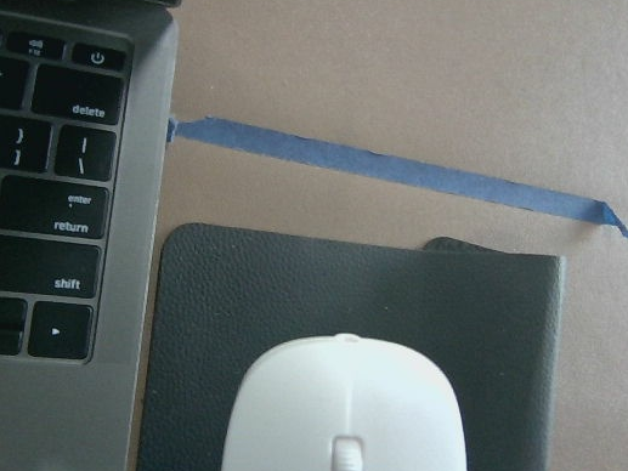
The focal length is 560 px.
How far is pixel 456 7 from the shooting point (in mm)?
237

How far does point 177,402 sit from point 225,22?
0.444 feet

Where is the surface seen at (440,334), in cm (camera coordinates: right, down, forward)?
(4.6, 3.7, 20.9)

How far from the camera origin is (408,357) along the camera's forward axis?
0.132 m

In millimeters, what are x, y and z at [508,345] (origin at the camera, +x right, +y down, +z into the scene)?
(70, 40, 206)

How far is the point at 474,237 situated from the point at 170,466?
139 millimetres

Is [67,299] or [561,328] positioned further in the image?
[561,328]

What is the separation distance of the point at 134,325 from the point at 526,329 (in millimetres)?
137

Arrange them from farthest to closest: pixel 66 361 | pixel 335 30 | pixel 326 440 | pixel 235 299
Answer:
pixel 335 30
pixel 235 299
pixel 66 361
pixel 326 440

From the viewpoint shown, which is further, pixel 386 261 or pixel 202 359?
pixel 386 261

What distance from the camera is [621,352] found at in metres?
0.236

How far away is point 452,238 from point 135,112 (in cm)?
12.5

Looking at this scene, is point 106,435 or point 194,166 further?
point 194,166

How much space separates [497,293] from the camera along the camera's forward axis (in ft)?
0.685

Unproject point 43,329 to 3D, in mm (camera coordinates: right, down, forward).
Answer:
(-82, 29, 168)

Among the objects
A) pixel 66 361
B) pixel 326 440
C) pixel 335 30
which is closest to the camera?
pixel 326 440

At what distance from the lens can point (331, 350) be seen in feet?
0.419

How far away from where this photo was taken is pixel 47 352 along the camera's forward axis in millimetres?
167

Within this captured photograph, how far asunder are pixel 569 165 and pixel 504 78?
4.5 centimetres

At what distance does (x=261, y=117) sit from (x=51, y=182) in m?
0.075

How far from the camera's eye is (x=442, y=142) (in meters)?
0.226

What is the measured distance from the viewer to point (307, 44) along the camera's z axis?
0.707 ft

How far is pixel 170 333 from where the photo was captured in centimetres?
18.4
